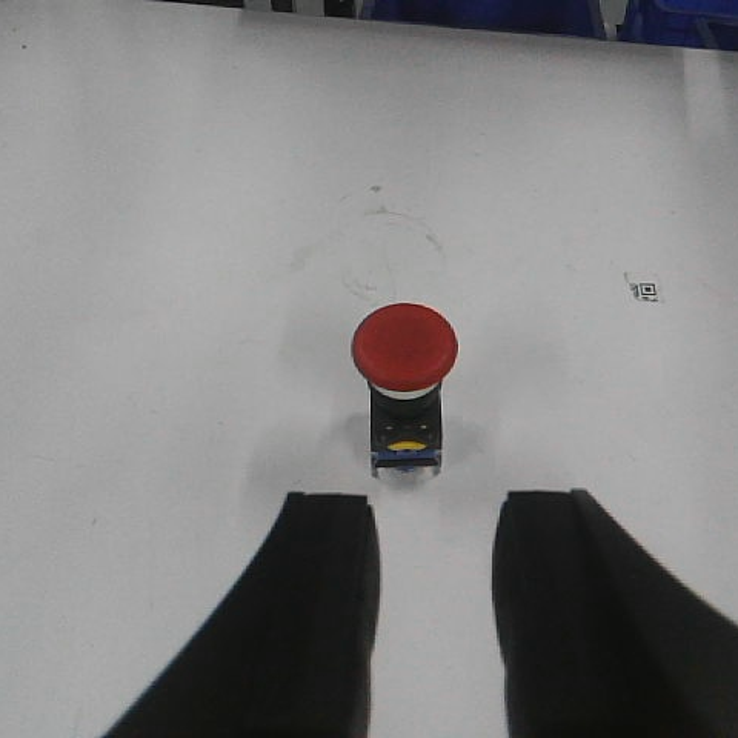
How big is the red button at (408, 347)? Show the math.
Actual size ≈ 3.7 cm
Opposite edges: (352, 347), (457, 347)
Size in the image = 457 - 352 = 105 px
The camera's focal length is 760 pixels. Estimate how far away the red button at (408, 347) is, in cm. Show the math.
Distance from the camera = focal length · actual size / size in the image = 760 · 3.7 / 105 = 26.8 cm
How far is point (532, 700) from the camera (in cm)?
7.8
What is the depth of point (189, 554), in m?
0.300
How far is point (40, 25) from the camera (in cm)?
49.4
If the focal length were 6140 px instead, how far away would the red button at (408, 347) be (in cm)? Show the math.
Distance from the camera = focal length · actual size / size in the image = 6140 · 3.7 / 105 = 216.4 cm
